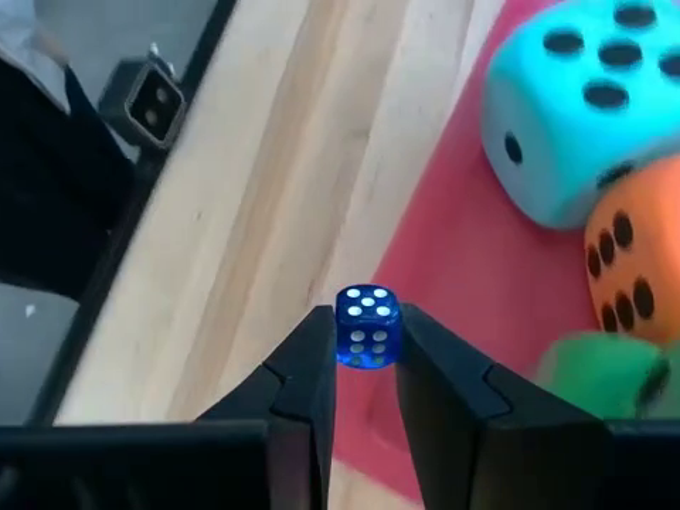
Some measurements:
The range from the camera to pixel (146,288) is 30 centimeters.
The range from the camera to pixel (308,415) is 6 centimeters.
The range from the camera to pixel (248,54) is 35 centimeters.
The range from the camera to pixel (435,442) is 8 centimeters.
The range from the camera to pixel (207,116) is 34 centimeters.
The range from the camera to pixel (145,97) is 30 centimeters.
